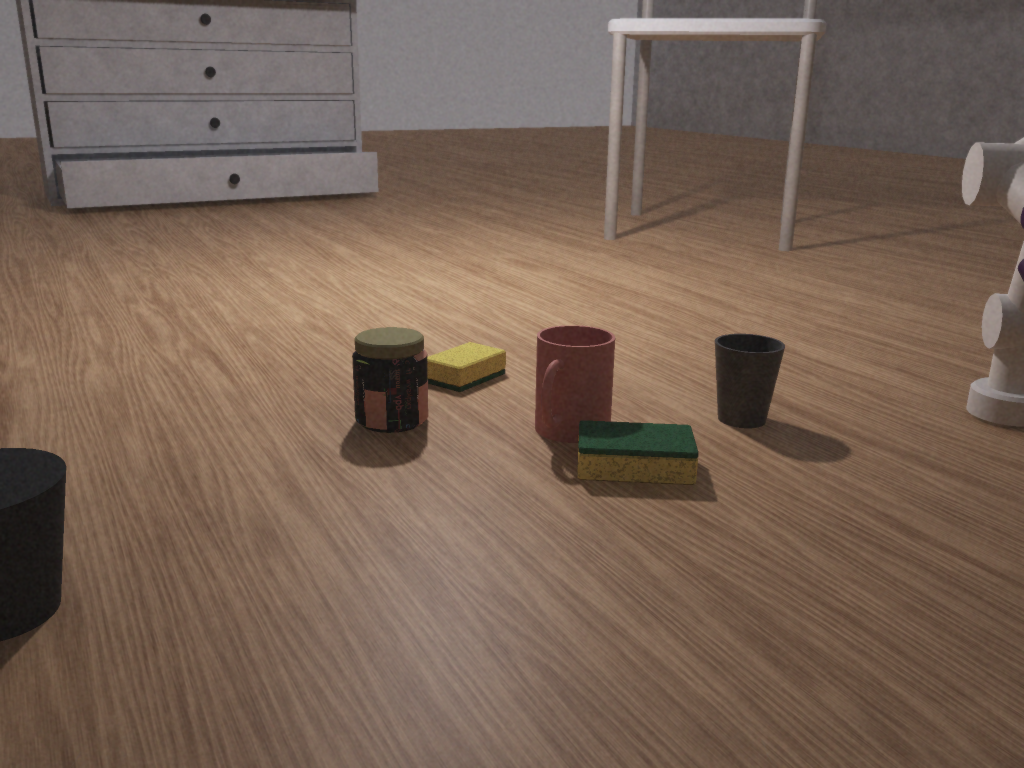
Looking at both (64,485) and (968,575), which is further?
(968,575)

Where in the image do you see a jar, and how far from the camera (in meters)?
(390, 379), 0.923 meters

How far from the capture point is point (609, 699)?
0.552 metres

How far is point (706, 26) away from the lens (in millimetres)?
1840

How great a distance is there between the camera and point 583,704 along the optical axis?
0.547 meters

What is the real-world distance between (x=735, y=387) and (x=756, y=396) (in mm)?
24

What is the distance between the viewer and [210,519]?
30.01 inches

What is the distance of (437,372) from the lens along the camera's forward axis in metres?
1.081

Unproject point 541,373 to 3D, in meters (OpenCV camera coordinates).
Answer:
(0.030, -0.011, 0.926)

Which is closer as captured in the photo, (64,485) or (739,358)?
(64,485)

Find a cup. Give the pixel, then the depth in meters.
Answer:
(746, 377), 0.948 meters

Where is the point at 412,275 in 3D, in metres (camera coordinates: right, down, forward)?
(-0.182, -0.198, 1.663)

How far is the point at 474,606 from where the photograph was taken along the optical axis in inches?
25.38

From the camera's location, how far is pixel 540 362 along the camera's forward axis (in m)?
0.925

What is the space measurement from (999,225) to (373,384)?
1.995 meters

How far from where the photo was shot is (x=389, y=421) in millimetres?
937

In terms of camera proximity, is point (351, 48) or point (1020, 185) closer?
point (1020, 185)

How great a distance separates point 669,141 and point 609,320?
148.28 inches

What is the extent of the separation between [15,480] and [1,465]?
3.2 cm
